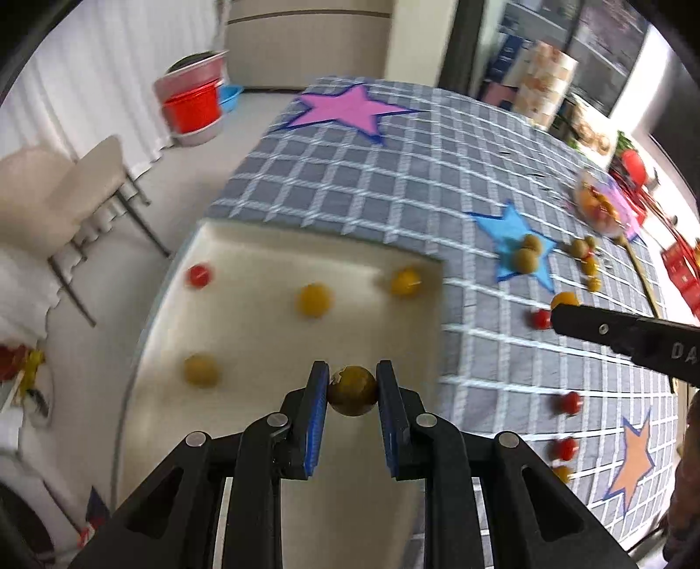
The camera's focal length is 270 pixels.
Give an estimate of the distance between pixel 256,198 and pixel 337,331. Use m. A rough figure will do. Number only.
0.17
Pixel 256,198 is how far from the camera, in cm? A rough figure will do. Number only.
25
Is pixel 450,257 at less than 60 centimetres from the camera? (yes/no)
Yes
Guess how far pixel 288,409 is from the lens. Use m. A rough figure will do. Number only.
0.09
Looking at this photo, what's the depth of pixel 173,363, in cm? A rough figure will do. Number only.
17
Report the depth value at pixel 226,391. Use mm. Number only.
171
